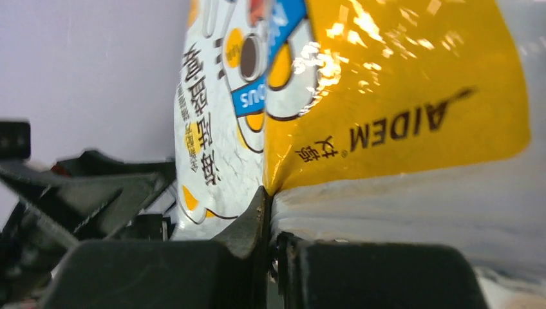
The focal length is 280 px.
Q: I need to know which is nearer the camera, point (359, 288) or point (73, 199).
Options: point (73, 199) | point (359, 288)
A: point (359, 288)
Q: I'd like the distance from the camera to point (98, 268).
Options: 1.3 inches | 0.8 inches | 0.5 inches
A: 1.3 inches
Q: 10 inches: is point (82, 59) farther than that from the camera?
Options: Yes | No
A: Yes
